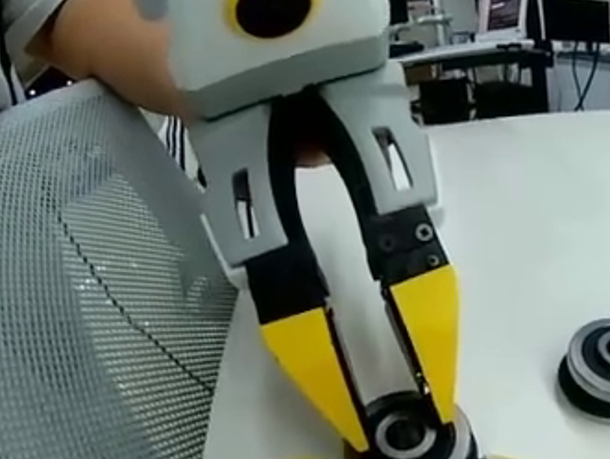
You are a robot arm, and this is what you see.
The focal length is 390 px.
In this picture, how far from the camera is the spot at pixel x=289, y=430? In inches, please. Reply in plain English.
The depth is 5.7 inches.
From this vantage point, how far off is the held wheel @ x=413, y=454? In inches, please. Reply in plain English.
Roughly 4.0 inches from the viewpoint.
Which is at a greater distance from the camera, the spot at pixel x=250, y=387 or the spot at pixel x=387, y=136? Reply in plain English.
That's the spot at pixel x=250, y=387.
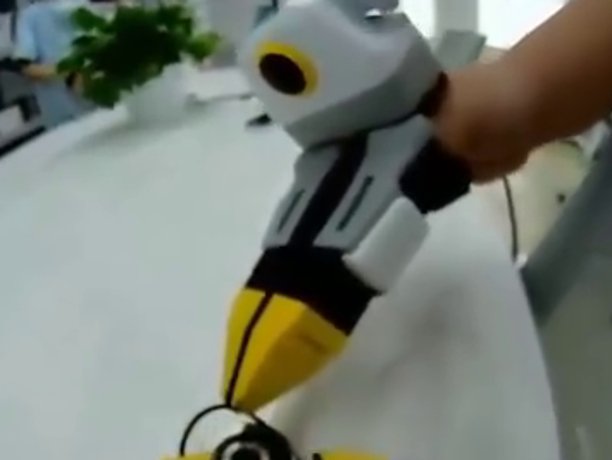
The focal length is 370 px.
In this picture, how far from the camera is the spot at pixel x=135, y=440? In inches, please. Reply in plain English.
The depth is 5.8 inches.
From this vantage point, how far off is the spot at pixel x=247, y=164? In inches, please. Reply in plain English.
Roughly 18.1 inches from the viewpoint.
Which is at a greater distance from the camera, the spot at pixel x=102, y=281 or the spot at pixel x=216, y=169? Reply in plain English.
That's the spot at pixel x=216, y=169.
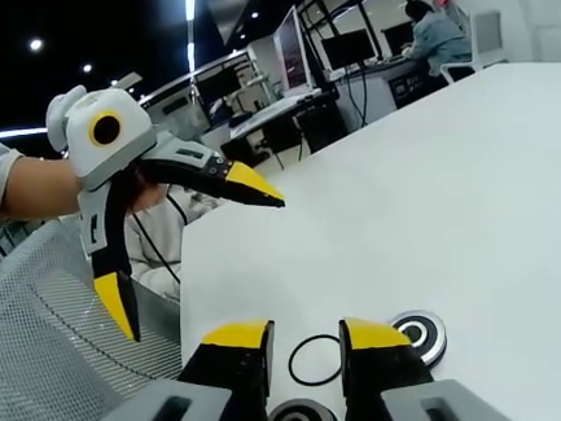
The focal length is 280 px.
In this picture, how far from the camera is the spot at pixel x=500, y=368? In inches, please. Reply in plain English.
The depth is 3.9 inches.
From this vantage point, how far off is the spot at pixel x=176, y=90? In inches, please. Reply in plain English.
Roughly 171.8 inches from the viewpoint.
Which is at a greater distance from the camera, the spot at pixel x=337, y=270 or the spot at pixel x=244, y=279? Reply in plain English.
That's the spot at pixel x=244, y=279.
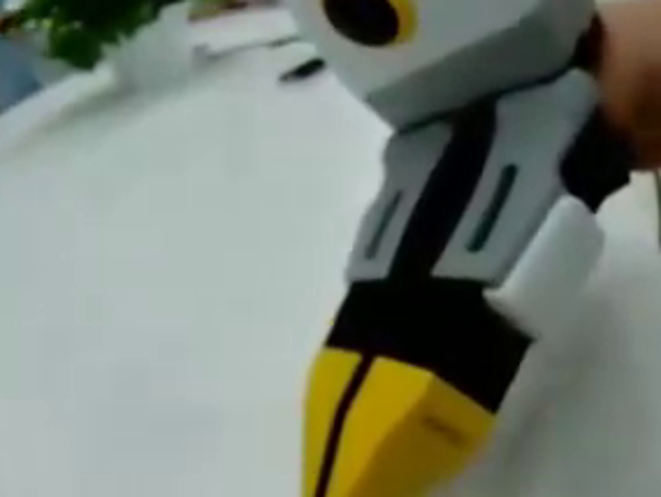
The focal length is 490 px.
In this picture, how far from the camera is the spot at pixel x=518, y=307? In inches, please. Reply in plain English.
The depth is 4.0 inches.
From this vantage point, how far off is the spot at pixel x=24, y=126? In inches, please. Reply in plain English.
Roughly 30.0 inches from the viewpoint.
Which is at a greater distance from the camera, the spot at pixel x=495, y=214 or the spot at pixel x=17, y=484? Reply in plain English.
That's the spot at pixel x=17, y=484.
